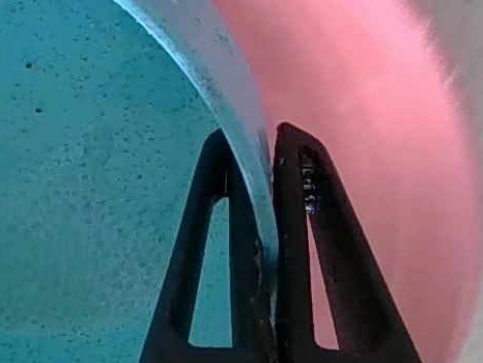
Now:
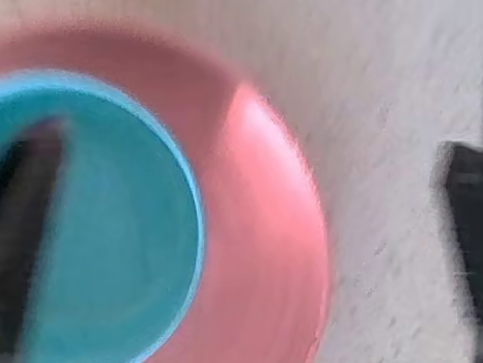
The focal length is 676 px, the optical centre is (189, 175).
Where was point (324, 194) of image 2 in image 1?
[458, 87]
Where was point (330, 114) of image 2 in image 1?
out of view
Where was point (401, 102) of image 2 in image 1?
out of view
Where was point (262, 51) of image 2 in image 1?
out of view
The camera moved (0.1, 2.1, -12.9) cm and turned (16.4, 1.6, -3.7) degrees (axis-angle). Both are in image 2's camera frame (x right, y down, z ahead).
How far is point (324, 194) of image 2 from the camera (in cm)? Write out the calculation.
In image 1: (458, 87)
Lens distortion: small
Corrected for the turn = (458, 87) rotated by (-16.4, -1.6, 3.7) degrees = (437, 299)
Disparity in x = 437 - 324 = 113 px
Pixels from centre = 437 - 189 = 248 px
Depth = (focal length · move right - pixels from centre · move ahead) / disparity = (676 · 0.1 - 248 · (-12.9)) / 113 = (67.6 - (-3199.2)) / 113 = 3266.8 / 113 = 28.9 cm
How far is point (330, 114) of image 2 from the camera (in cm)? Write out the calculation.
In image 1: out of view, so can't triangulate
Estimated depth ≈ 28.5 cm
